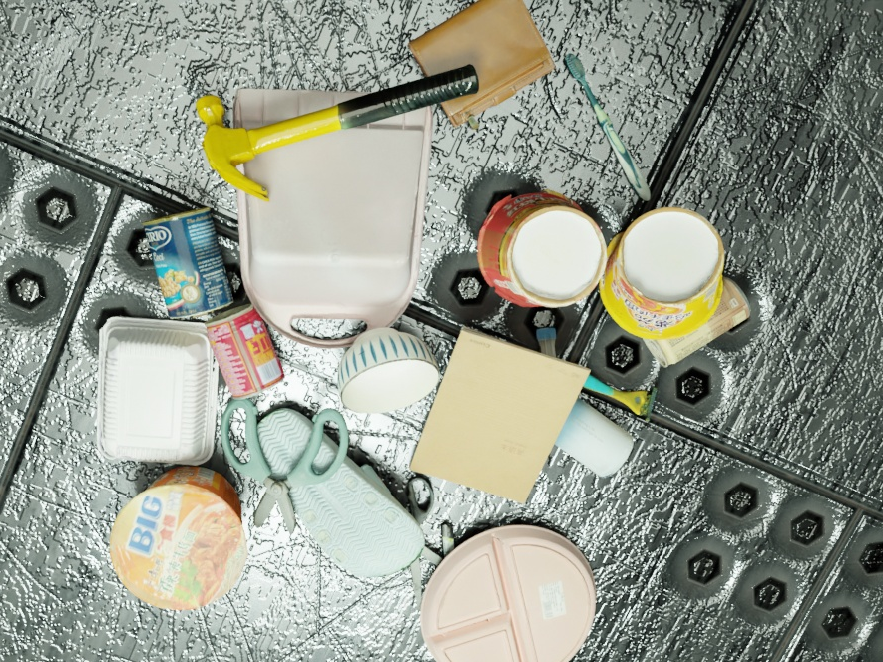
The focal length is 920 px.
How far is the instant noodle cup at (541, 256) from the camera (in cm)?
102.1
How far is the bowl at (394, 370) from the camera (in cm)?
104.8
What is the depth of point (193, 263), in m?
0.98
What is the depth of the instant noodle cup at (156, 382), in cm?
105.3
